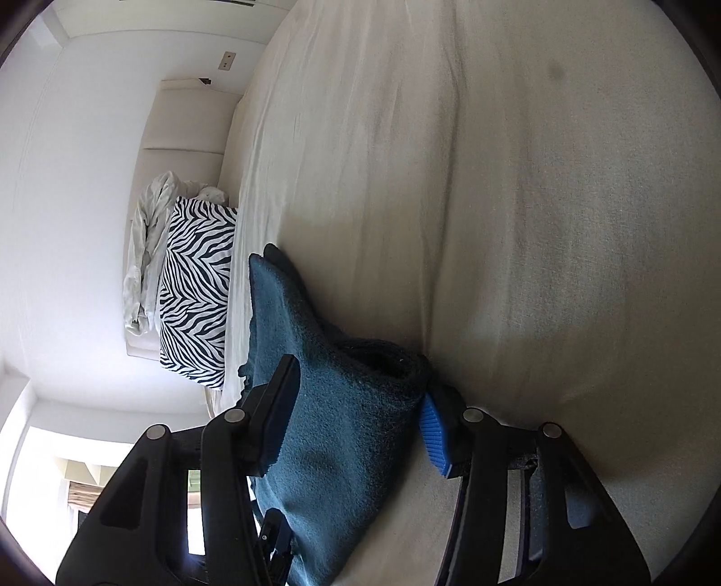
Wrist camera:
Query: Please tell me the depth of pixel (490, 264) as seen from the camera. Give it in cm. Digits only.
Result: 9.6
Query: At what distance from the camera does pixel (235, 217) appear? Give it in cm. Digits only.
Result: 66.5
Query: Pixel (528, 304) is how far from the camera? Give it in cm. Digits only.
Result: 8.1
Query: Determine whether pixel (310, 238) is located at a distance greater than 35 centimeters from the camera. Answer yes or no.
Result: no
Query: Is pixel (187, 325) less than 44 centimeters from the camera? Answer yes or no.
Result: no
